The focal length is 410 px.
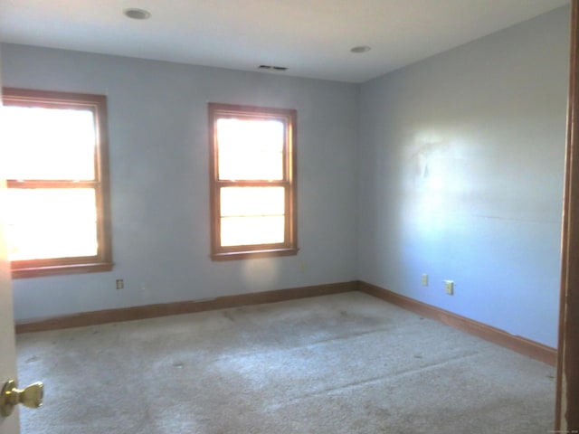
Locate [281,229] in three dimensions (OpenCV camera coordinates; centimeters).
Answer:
(-9, 14, 468)

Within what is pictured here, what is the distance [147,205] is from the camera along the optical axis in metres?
3.98

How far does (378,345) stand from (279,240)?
1.78 meters

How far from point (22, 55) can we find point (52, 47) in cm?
25

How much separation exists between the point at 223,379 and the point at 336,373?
77cm

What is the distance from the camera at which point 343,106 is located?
4855 mm

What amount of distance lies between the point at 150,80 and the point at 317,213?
7.46 ft

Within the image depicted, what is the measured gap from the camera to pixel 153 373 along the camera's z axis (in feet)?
9.25

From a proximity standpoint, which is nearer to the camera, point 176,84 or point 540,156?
point 540,156

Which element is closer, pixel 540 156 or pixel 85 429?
pixel 85 429

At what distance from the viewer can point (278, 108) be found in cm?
449

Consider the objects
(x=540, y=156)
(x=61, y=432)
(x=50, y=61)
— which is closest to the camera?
(x=61, y=432)

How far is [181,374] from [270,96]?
9.75 ft

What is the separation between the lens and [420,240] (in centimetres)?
412

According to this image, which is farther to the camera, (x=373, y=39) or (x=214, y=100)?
(x=214, y=100)

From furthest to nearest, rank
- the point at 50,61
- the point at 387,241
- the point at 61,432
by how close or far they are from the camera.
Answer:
the point at 387,241, the point at 50,61, the point at 61,432

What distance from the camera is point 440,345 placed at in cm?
330

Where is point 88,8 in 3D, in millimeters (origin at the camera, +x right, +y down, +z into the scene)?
(-1383, -1433, 2791)

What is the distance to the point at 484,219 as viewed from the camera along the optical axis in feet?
11.3

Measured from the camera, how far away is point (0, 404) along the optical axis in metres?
0.74

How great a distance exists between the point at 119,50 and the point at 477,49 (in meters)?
3.12

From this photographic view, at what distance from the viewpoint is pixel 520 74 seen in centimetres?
310

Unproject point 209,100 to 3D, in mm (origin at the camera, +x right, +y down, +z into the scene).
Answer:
(-822, -1194, 4172)
